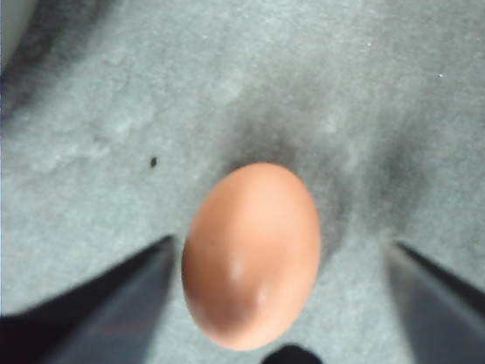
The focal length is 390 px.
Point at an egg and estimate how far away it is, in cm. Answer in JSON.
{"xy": [251, 253], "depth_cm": 11.4}
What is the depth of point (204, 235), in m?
0.12
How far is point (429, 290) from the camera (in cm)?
10.2
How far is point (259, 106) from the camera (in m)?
0.15
